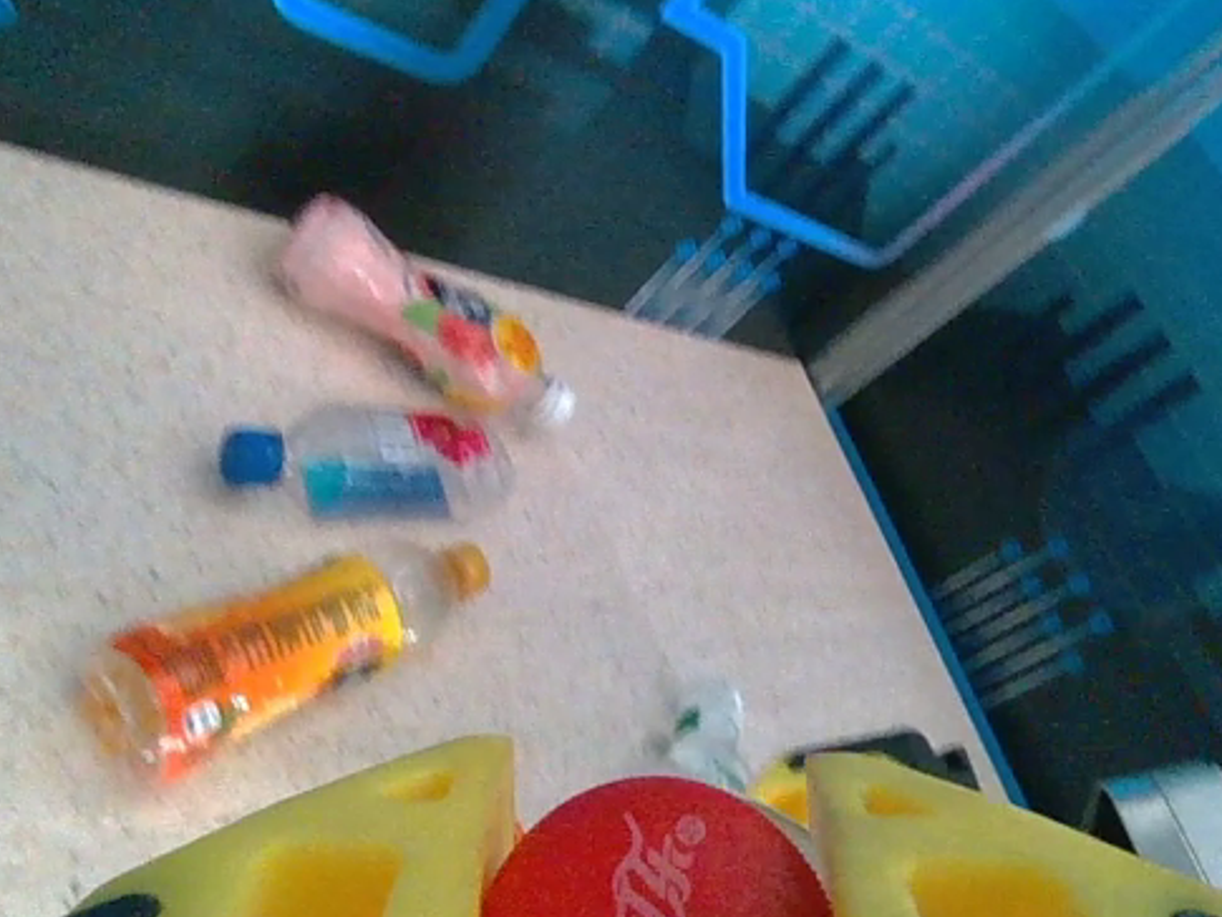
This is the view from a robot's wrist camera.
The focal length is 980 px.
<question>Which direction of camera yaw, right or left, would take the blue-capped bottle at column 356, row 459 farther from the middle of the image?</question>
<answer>Right.</answer>
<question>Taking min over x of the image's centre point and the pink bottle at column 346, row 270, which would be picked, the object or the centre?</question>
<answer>The object.</answer>
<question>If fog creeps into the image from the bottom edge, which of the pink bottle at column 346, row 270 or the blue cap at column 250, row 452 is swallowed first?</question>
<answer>The blue cap.</answer>
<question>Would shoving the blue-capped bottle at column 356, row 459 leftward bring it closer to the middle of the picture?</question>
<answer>No.</answer>
